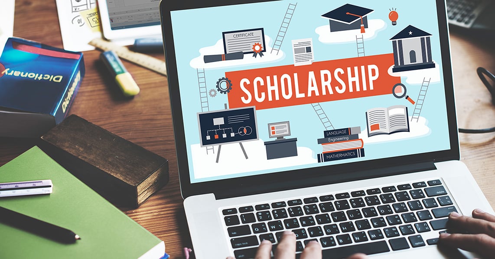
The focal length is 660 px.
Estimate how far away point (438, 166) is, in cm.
77.9
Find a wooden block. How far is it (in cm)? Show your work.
Location: (106, 162)
Edges: (47, 132), (161, 188)
Size in the image = √((161 − 47)² + (188 − 132)²) = 127 px
Real size ≈ 14.8 cm
Depth = focal length × real size ÷ size in the image = 660 × 14.8 ÷ 127 = 76.9 cm
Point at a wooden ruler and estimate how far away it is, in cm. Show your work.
Location: (131, 56)
Edges: (91, 40), (166, 69)
Size in the image = √((166 − 91)² + (69 − 40)²) = 80 px
Real size ≈ 11.8 cm
Depth = focal length × real size ÷ size in the image = 660 × 11.8 ÷ 80 = 97.4 cm
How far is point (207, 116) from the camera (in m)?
0.748
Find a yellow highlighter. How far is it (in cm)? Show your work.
Location: (119, 73)
Edges: (105, 51), (135, 95)
Size in the image = √((135 − 105)² + (95 − 51)²) = 53 px
Real size ≈ 7.5 cm
Depth = focal length × real size ÷ size in the image = 660 × 7.5 ÷ 53 = 93.4 cm
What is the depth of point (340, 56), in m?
0.771
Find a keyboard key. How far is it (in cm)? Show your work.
Location: (244, 241)
Edges: (230, 243), (257, 240)
Size in the image = √((257 − 230)² + (243 − 240)²) = 27 px
Real size ≈ 2.9 cm
Depth = focal length × real size ÷ size in the image = 660 × 2.9 ÷ 27 = 70.9 cm
